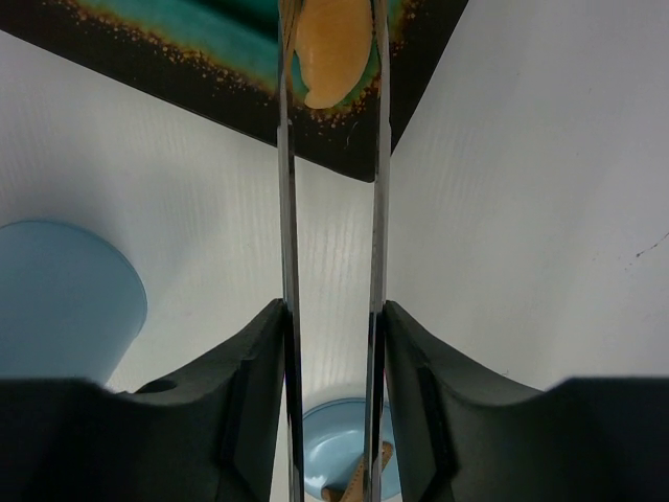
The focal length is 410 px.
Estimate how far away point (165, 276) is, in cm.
26.1
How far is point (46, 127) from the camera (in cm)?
21.5
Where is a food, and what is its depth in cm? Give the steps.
Position in the image: (332, 44)
Edge pixels: (297, 54), (368, 54)
Size in the image = 368 - 297 = 71 px
Real size ≈ 3.2 cm
Distance from the camera = focal length * real size / size in the image = 410 * 3.2 / 71 = 18.5 cm
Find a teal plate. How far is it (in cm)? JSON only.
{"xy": [201, 54], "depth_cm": 18.7}
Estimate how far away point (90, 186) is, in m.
0.232
